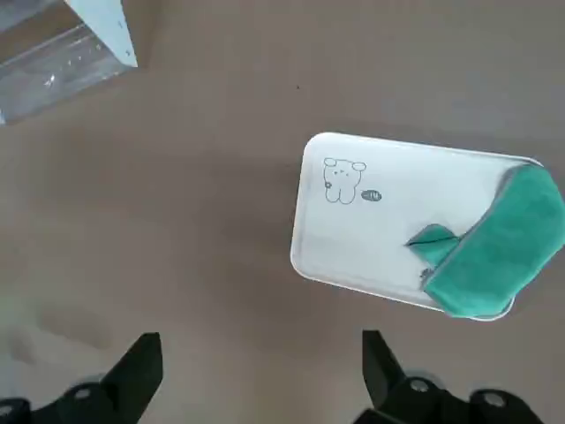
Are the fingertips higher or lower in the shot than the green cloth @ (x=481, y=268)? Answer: lower
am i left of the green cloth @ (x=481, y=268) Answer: yes
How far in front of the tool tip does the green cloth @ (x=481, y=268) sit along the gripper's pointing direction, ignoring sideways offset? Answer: 27.1cm
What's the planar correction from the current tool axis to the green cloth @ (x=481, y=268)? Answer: 25.8cm right, then 4.7cm down
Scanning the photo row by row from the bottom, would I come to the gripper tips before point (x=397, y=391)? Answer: no
